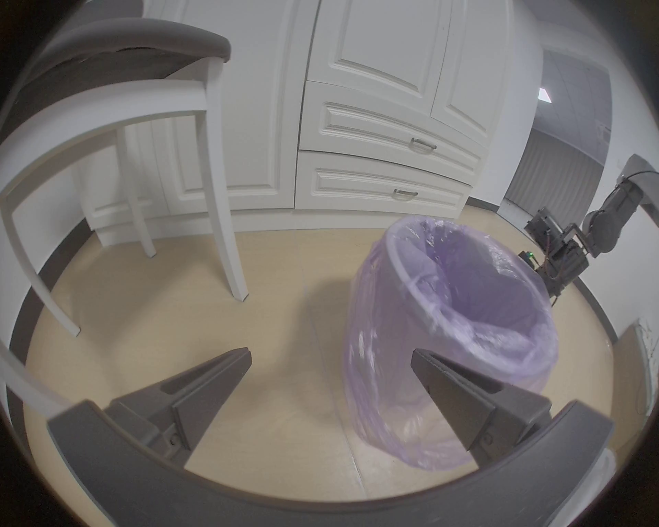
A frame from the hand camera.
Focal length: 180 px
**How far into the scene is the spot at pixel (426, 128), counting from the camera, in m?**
Depth: 0.442 meters.

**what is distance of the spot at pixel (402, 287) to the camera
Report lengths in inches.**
It's 5.0 inches away.

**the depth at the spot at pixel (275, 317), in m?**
Somewhere near 0.352 meters.

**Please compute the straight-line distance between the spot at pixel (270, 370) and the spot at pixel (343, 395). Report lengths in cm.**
Roughly 13.1 centimeters.

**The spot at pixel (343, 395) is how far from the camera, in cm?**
I'd say 25.5 centimeters.

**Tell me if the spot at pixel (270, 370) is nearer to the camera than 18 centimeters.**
nope

